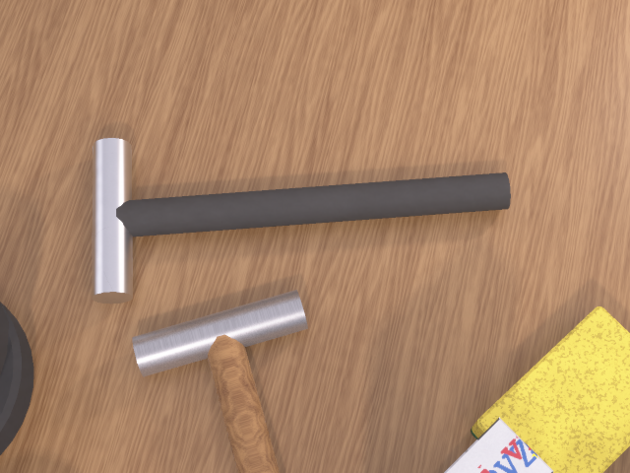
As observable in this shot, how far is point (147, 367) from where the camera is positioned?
24.74 inches

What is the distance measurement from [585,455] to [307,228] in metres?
0.233

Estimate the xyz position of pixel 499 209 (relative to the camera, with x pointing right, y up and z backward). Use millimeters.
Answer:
(125, 18, -673)

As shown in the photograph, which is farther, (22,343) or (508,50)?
(508,50)

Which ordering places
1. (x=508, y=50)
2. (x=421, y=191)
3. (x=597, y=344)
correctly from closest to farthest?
(x=597, y=344) < (x=421, y=191) < (x=508, y=50)

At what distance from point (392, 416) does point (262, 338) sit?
97 millimetres

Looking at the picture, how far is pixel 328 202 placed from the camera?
2.169 ft

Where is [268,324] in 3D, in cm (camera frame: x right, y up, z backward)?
(-3.0, -5.6, -63.3)

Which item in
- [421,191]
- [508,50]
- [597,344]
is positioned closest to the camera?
[597,344]

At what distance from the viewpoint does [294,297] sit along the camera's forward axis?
63.9cm

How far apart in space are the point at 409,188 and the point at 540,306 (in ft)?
0.385

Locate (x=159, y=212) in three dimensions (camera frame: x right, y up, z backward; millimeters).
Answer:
(-103, 16, -660)

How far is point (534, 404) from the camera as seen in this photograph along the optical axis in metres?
0.603

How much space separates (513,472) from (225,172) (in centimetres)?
32.5

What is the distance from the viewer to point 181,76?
72.4cm

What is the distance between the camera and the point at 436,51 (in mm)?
727

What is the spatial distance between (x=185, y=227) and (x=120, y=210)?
0.044 metres

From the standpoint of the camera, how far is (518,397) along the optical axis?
60.5 centimetres

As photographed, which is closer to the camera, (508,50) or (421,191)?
(421,191)

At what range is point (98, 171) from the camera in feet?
2.205

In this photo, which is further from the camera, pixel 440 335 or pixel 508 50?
pixel 508 50

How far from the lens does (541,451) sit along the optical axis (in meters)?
0.593

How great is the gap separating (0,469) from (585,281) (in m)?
0.400
